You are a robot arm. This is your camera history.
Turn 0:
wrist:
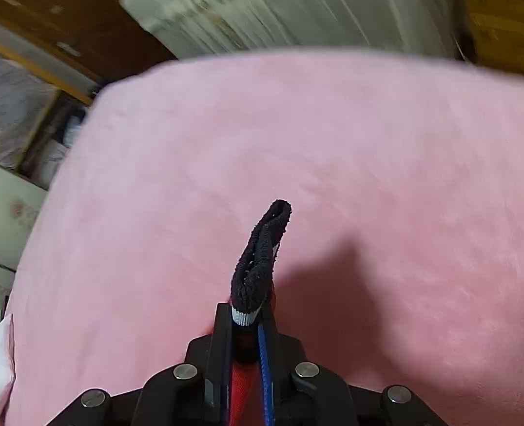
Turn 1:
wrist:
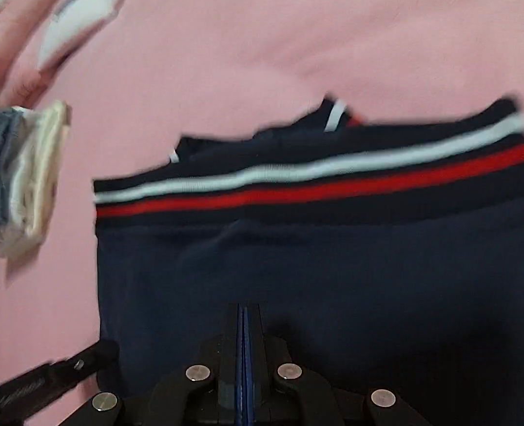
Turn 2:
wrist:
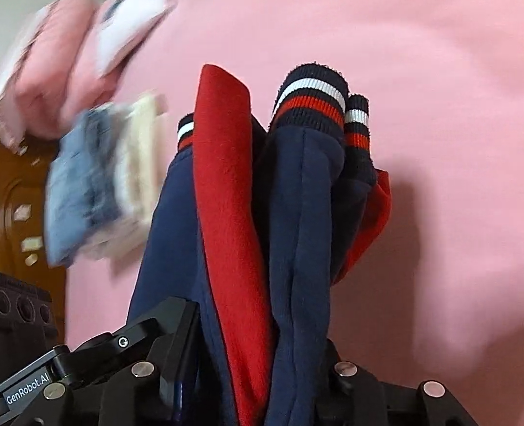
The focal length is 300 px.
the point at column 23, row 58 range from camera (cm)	92
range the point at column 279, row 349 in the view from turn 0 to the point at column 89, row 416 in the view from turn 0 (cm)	6
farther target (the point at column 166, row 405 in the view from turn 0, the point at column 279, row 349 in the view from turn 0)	point at column 279, row 349 in the view from turn 0
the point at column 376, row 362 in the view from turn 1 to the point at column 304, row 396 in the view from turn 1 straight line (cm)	8
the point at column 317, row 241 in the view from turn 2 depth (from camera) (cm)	9
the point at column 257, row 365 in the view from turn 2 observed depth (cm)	7
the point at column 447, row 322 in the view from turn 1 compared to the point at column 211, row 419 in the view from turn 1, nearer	point at column 211, row 419 in the view from turn 1
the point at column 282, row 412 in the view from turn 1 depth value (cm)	7
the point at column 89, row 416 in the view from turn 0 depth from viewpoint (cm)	5
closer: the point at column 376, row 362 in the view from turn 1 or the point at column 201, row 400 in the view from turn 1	point at column 201, row 400 in the view from turn 1
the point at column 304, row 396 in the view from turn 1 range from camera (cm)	7
